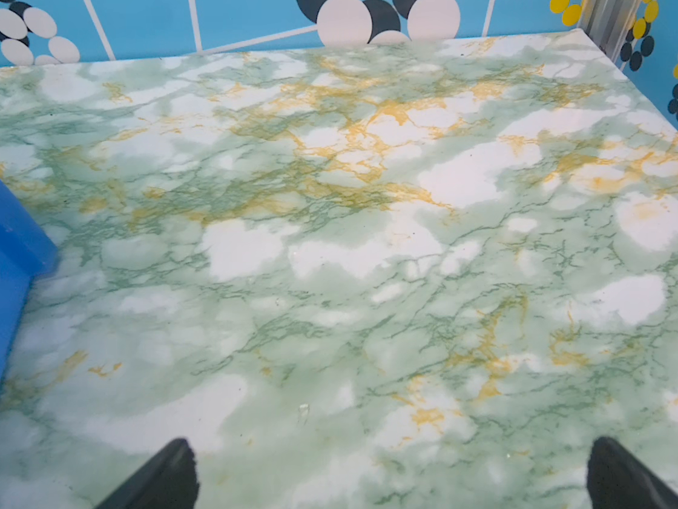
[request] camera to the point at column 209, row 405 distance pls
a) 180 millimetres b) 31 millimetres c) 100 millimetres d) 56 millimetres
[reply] a
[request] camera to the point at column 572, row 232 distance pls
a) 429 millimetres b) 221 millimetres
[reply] b
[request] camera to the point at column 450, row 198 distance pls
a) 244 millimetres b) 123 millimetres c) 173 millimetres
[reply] a
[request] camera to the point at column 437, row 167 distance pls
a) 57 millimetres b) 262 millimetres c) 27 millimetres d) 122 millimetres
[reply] b
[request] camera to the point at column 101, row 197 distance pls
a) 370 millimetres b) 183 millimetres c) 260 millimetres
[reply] c
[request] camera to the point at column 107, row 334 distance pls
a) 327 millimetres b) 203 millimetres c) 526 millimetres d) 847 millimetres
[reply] b
